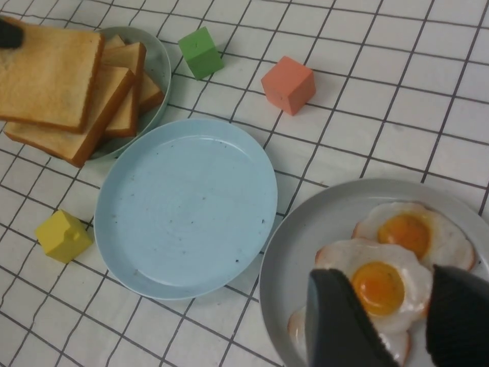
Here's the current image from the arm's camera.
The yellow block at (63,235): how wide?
I'd say 5.1 cm.
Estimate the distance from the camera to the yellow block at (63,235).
Maybe 45.5 cm.
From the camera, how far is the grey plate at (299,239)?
Around 40.7 cm.
